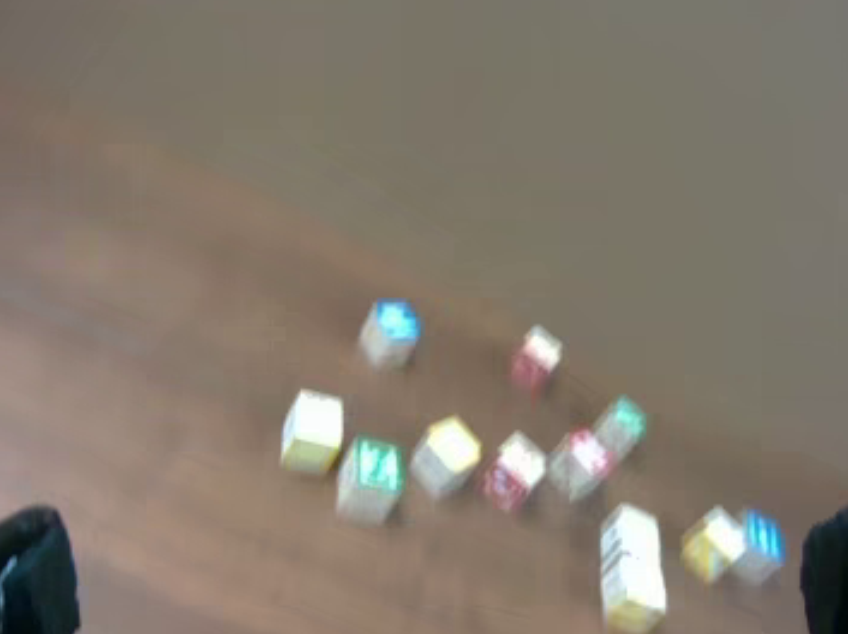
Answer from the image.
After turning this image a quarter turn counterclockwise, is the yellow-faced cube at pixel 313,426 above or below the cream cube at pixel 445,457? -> below
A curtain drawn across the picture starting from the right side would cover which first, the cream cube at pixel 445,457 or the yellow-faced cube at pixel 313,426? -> the cream cube
